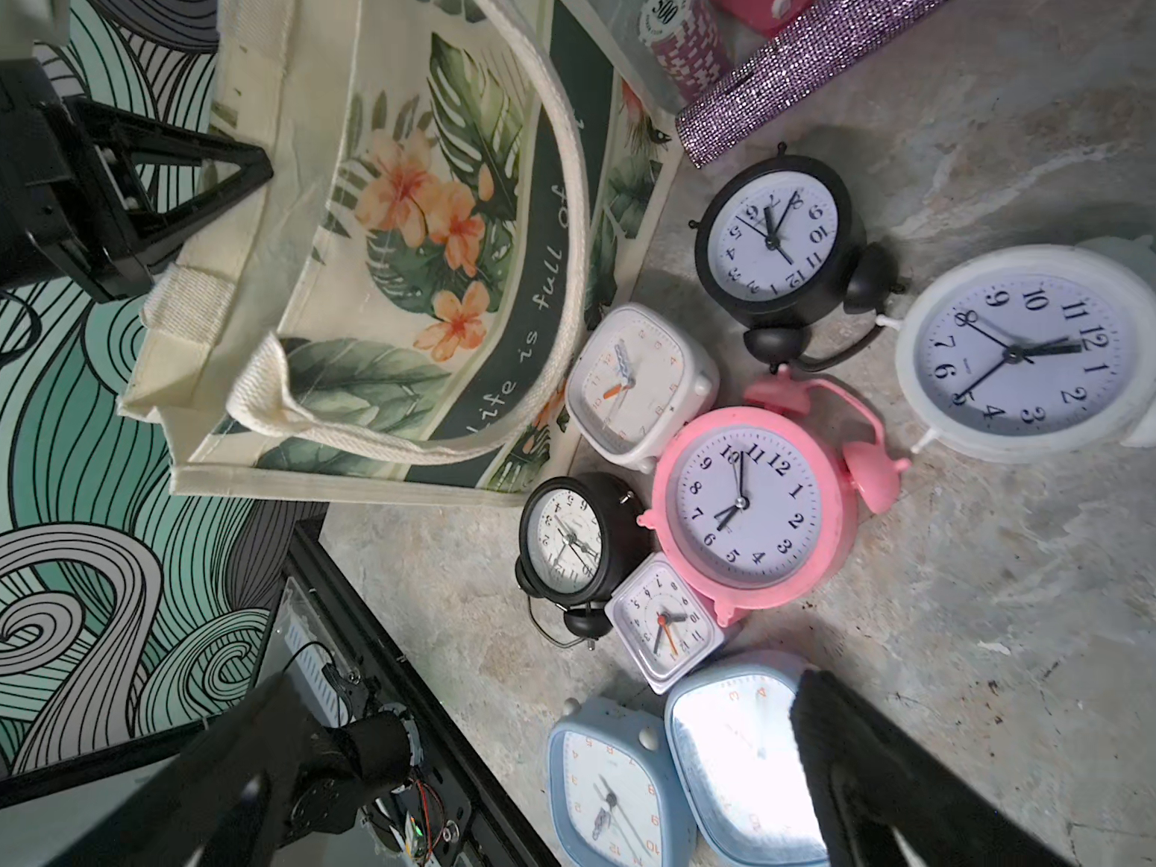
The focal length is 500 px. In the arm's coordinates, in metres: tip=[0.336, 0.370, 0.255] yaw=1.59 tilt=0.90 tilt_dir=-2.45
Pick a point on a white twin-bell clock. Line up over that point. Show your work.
White twin-bell clock: pixel (1011, 352)
Spot straight below the gripper: (796, 590)
Error right in the picture ≈ 0.094 m
Error up in the picture ≈ 0.100 m
Picture right, in the arm's axes = (cos(yaw), sin(yaw)) = (cos(1.59), sin(1.59)) = (-0.019, 1.000)
Picture up, in the arm's axes = (-sin(yaw), cos(yaw)) = (-1.000, -0.019)
Move = error right × picture right + error up × picture up = 0.094 × (-0.019, 1.000) + 0.100 × (-1.000, -0.019) = (-0.102, 0.092) m
Goal = tip + move = (0.336, 0.370) + (-0.102, 0.092) = (0.234, 0.462) m
Length of the move = √((-0.102)² + 0.092²) = 0.137 m
Lined up before the move (within 0.02 m)? 0.137 ≥ 0.02, so no
